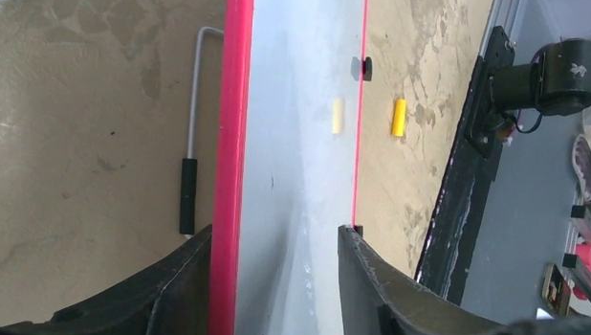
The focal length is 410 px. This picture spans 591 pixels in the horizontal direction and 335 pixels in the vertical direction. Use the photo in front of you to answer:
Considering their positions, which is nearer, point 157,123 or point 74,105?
point 74,105

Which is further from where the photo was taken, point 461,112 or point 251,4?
point 461,112

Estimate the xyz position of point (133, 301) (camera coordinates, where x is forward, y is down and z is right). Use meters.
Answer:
(0.081, 0.026, -0.032)

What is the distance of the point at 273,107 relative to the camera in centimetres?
12.7

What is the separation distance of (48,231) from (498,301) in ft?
2.074

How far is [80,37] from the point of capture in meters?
0.245

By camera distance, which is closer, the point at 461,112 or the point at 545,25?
the point at 461,112

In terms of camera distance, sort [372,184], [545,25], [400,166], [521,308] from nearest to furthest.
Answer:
1. [372,184]
2. [400,166]
3. [521,308]
4. [545,25]

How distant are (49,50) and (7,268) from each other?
4.82 inches

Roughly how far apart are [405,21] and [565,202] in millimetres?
634

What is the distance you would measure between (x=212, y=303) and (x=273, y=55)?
0.243 ft

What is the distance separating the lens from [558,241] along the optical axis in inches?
32.41

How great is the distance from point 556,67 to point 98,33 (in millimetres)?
507

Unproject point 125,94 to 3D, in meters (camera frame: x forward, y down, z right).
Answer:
(0.263, -0.047, -0.108)

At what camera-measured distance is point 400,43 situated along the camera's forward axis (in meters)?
0.461

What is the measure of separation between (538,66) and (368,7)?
265mm

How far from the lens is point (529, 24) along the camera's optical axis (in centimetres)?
70.5

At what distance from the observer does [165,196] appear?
0.281 meters

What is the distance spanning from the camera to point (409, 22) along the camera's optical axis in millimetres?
474

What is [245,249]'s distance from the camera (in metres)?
0.111

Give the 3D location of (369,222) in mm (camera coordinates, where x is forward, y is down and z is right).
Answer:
(428, 57, 77)

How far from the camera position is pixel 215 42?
305mm

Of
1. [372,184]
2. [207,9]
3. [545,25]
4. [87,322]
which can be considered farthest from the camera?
[545,25]
